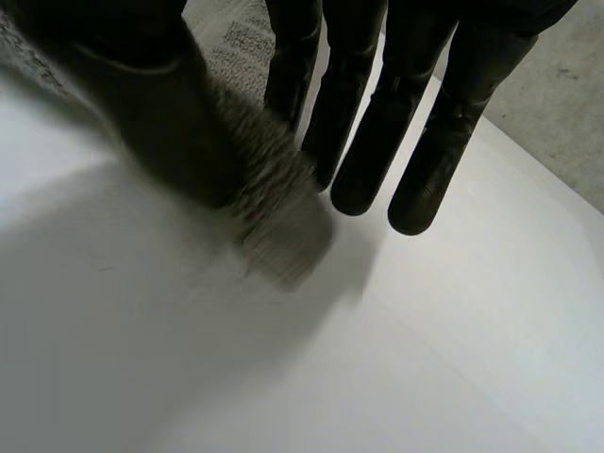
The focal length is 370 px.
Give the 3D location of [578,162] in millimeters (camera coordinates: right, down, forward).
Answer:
(424, -92, 559)

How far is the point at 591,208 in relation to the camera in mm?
562

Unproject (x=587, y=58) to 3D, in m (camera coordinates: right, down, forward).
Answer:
(0.394, -0.225, 0.503)

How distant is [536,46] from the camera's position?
0.521 m

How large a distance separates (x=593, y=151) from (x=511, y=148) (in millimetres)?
122

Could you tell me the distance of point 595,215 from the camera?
510 millimetres

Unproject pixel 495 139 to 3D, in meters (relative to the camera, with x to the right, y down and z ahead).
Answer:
(0.287, -0.123, 0.538)

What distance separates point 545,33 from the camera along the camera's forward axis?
511 millimetres

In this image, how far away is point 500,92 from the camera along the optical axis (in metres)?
0.563

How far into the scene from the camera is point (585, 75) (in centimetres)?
51.1

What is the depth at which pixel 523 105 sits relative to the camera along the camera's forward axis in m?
0.558

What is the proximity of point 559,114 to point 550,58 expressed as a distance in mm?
81

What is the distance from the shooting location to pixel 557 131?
1.814ft

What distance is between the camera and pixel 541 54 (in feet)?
1.715
